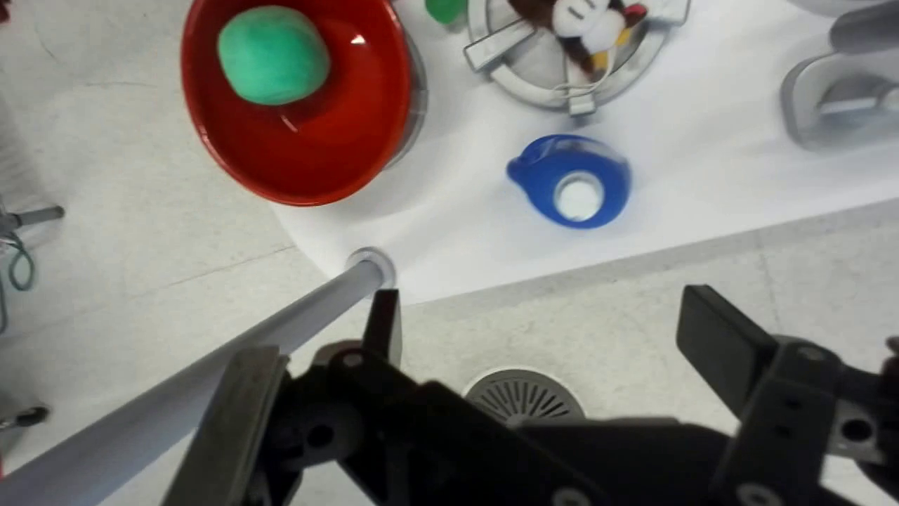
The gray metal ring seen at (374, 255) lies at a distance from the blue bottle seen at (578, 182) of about 207 mm.
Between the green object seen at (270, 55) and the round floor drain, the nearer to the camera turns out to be the green object.
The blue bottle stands 105 mm high.
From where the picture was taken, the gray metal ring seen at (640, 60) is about 334 mm away.
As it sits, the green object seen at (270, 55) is 86 mm tall.
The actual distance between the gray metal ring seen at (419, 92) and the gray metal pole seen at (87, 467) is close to 289 mm.
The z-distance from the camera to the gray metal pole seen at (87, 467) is 190 mm.
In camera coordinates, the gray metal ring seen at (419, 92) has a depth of 372 mm.
